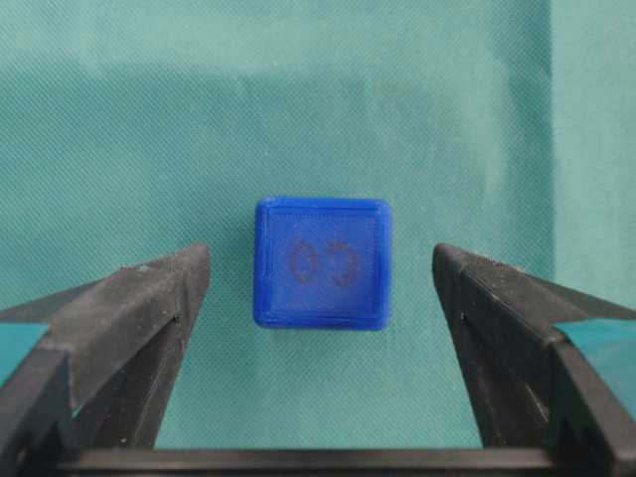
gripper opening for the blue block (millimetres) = 39
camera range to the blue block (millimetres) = 178
